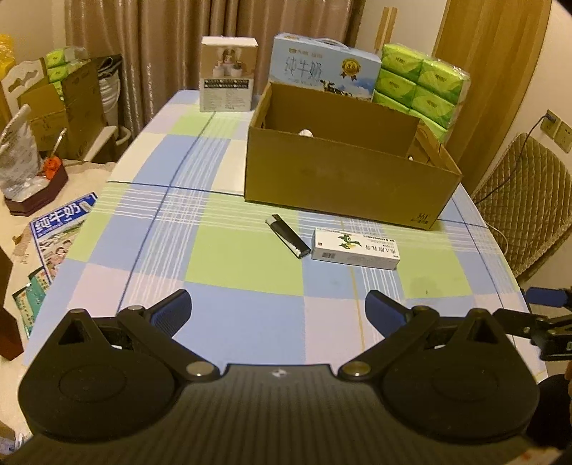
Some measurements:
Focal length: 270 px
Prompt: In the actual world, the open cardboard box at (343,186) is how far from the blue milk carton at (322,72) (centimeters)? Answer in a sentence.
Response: I'd say 38.4 centimeters.

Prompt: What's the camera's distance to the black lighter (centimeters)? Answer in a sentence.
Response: The black lighter sits about 37.0 centimeters away.

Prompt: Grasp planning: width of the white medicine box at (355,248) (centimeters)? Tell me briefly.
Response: 4.5 centimeters or so.

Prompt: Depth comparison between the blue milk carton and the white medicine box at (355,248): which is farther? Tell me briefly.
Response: the blue milk carton

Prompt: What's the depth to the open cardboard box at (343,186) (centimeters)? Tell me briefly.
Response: 38.3 centimeters from the camera.

